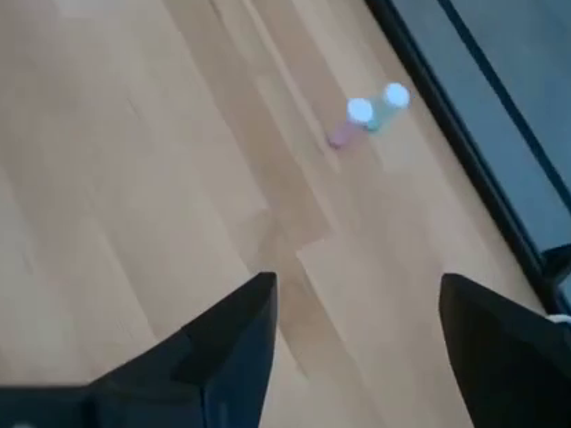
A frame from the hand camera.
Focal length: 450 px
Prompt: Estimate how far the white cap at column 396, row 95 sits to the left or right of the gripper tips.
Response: 6.1 centimeters right

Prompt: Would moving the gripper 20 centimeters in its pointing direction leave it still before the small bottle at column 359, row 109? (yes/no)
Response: yes

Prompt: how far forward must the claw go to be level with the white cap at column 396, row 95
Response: 36.4 centimeters

